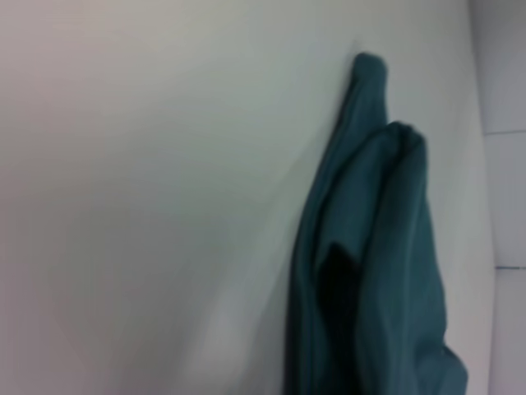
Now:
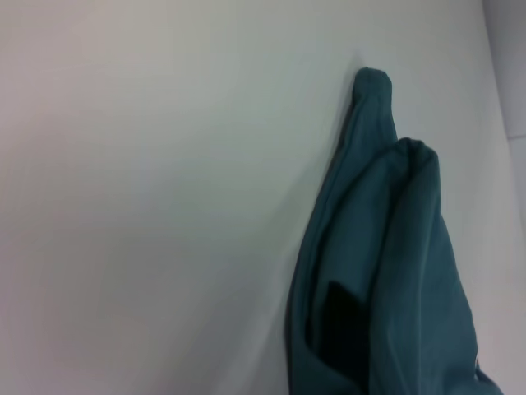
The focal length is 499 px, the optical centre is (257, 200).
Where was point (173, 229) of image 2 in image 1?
[201, 180]
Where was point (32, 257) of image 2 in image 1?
[95, 189]
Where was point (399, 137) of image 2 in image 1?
[391, 120]
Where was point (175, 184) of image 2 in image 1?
[204, 141]
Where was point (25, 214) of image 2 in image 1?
[91, 150]
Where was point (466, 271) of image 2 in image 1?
[440, 256]
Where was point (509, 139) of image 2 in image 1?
[485, 135]
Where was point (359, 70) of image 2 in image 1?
[358, 54]
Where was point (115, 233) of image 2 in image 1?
[157, 177]
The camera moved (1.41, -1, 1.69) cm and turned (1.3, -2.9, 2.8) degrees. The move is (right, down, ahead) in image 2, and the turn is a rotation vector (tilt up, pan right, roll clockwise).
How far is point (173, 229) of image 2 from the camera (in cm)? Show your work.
Same point in image 1: (201, 180)
Lens distortion: small
With the camera's turn undone = (201, 180) rotated by (-1.3, 2.9, -2.8) degrees = (226, 194)
Disparity in x = 226 − 173 = 53 px
Pixels from centre = 226 − 257 = -31 px
Depth = (focal length × move right − pixels from centre × move ahead) ÷ disparity = (499 × 1.41 − (-31) × 1.69) ÷ 53 = (703.59 − (-52.39)) ÷ 53 = 755.98 ÷ 53 = 14.3 cm
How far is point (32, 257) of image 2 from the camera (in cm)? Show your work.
Same point in image 1: (95, 189)
Lens distortion: small
With the camera's turn undone = (95, 189) rotated by (-1.3, 2.9, -2.8) degrees = (122, 208)
Disparity in x = 122 − 32 = 90 px
Pixels from centre = 122 − 257 = -135 px
Depth = (focal length × move right − pixels from centre × move ahead) ÷ disparity = (499 × 1.41 − (-135) × 1.69) ÷ 90 = (703.59 − (-228.15)) ÷ 90 = 931.74 ÷ 90 = 10.4 cm
